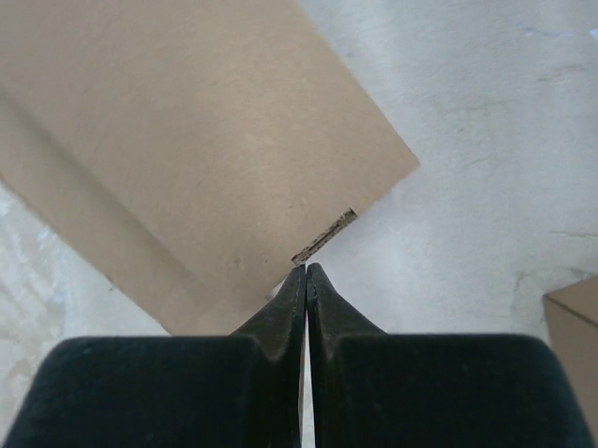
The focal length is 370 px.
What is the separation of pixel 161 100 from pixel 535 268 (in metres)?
0.213

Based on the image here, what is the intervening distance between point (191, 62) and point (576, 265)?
0.230m

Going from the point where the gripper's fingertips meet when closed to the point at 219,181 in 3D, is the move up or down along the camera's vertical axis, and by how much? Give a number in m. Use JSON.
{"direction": "up", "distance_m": 0.036}

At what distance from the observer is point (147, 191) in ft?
0.513

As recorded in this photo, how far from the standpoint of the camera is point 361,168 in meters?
0.163

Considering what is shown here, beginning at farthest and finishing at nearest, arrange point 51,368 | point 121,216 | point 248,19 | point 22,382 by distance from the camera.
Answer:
point 22,382 → point 121,216 → point 248,19 → point 51,368

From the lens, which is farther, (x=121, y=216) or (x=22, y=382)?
(x=22, y=382)

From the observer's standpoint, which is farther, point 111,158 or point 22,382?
point 22,382

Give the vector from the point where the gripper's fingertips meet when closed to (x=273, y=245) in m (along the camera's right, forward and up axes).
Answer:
(-0.013, 0.012, 0.009)

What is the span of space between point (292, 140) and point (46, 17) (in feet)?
0.349

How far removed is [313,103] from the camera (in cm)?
15.7

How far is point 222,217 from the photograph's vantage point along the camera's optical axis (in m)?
0.159

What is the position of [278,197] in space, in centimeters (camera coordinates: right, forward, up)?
(-1.1, 16.0, 1.4)

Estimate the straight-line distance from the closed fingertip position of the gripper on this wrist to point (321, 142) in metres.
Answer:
0.055

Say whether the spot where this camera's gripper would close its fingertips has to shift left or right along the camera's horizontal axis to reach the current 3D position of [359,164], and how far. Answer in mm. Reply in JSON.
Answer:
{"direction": "right", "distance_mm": 25}

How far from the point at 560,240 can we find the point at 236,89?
0.191 meters

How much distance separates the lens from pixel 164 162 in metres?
0.155

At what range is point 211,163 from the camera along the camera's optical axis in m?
0.156

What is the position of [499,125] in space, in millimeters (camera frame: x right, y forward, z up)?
(100, 187, 53)

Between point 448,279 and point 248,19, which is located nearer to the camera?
point 248,19

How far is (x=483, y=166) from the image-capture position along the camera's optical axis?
0.628ft

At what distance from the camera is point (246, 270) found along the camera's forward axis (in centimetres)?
16.2

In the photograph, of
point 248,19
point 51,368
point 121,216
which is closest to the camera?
point 51,368

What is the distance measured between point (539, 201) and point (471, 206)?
0.129ft

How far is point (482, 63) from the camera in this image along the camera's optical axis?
180 mm

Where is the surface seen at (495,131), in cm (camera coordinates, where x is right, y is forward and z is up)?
(9.8, 18.8, 5.1)

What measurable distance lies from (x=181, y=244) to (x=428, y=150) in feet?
0.422
